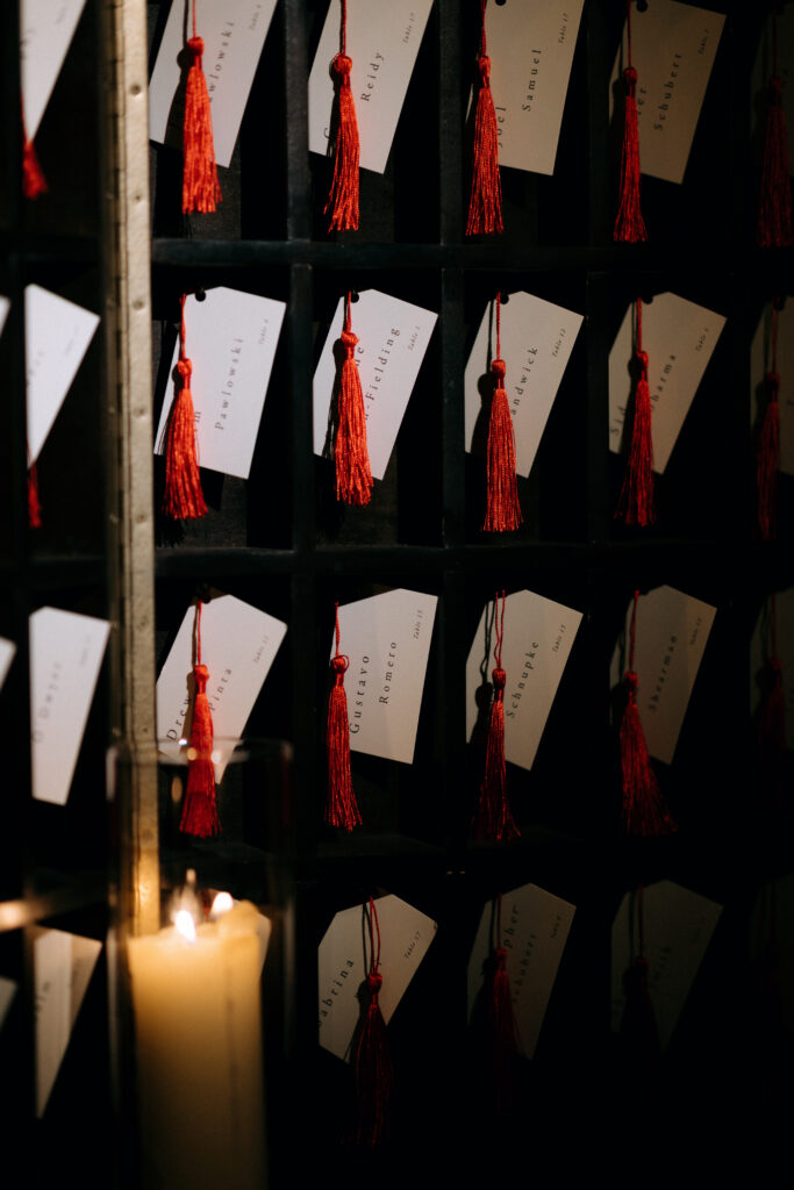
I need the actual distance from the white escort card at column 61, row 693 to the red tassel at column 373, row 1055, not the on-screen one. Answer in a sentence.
distance from the white escort card at column 61, row 693 to the red tassel at column 373, row 1055 is roughly 32.8 cm
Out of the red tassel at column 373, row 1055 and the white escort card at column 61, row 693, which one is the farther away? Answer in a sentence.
Between the red tassel at column 373, row 1055 and the white escort card at column 61, row 693, the greater distance from the camera belongs to the red tassel.
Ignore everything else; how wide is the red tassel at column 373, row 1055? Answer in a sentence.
A gripper closing on the red tassel at column 373, row 1055 needs an opening of about 1.9 cm.
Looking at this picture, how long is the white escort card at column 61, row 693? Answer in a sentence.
The maximum extent of the white escort card at column 61, row 693 is roughly 8.2 cm.
